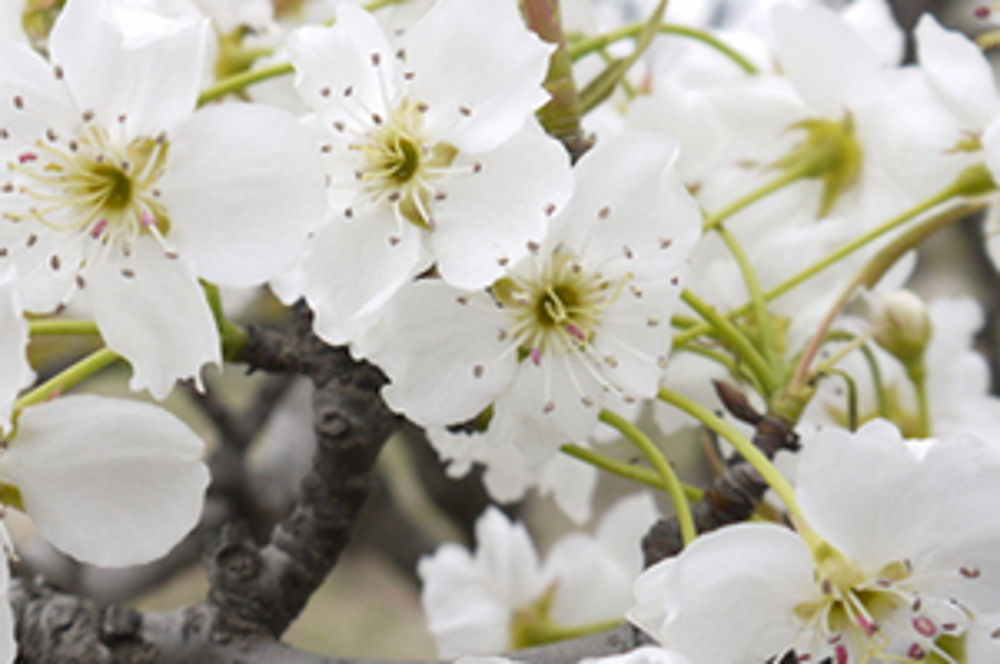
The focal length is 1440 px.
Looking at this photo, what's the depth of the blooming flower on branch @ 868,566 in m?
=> Roughly 0.106 metres
